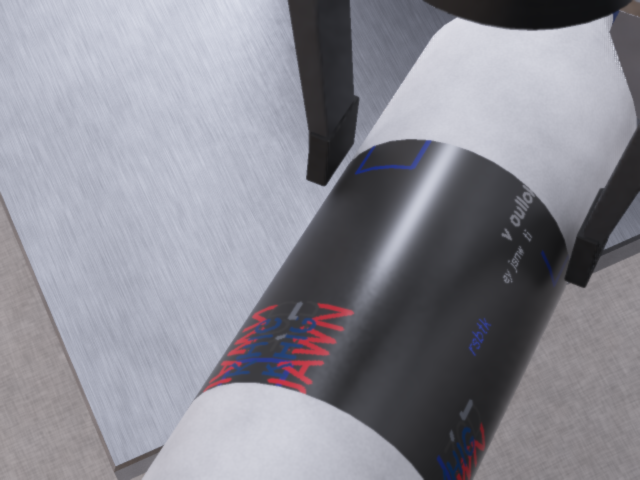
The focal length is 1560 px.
Please determine whether pixel (627, 40) is closer to the camera than pixel (433, 308). Return JSON.
Answer:
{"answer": false}
Estimate how far from the lens pixel (297, 89) is. Report lengths in millimeters. A rough figure will do. Return JSON.
Answer:
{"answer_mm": 850}
distance pixel (297, 89) and pixel (433, 308)
Report lengths in millimeters. A rough figure will do. Return JSON.
Answer:
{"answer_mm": 392}
I want to know how far pixel (313, 68) is from the camera. Report lengths in millimeters. A rough figure will do. Return JSON.
Answer:
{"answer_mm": 506}
depth from camera for pixel (614, 26)
Report lengths in millimeters. A rough figure will do. Return JSON.
Answer:
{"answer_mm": 788}
Find out if pixel (443, 282) is farther than 1000 millimeters from the camera
Return JSON.
Answer:
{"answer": false}
Distance from pixel (614, 26) to pixel (443, 282), in millimeters? A rough figure will do. Return JSON.
Answer:
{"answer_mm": 348}
How far into the scene is pixel (295, 146), counting from the camera, in millimeters? A rough figure will do. Return JSON.
Answer:
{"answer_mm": 837}
